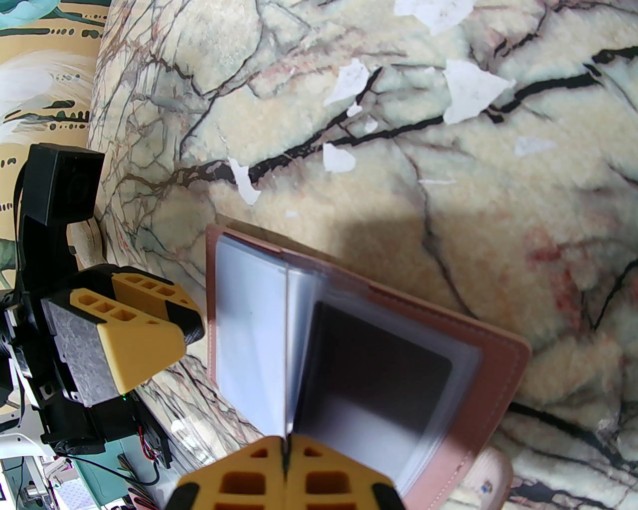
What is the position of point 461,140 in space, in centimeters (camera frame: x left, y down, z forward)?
(-5.1, -3.4, 8.3)

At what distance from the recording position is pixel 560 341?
2.59 inches

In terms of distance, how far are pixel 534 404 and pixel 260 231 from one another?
134mm

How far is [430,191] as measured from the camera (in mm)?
94

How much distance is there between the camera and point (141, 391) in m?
0.369

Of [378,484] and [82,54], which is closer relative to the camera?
[378,484]

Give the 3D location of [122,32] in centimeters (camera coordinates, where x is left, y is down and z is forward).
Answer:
(22.5, -30.7, 32.7)

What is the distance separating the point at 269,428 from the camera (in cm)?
15.6

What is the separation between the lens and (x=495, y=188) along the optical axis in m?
0.078

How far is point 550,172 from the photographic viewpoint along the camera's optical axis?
2.55 inches

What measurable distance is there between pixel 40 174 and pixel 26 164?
0.060ft

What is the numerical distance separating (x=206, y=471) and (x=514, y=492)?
0.349ft

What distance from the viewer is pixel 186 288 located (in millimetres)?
220

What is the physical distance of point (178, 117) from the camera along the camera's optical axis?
0.206m

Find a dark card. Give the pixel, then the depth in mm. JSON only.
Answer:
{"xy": [379, 368], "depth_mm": 104}

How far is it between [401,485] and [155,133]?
276 mm

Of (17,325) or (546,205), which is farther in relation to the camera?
(17,325)

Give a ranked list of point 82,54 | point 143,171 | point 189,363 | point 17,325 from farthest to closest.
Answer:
point 82,54, point 143,171, point 189,363, point 17,325
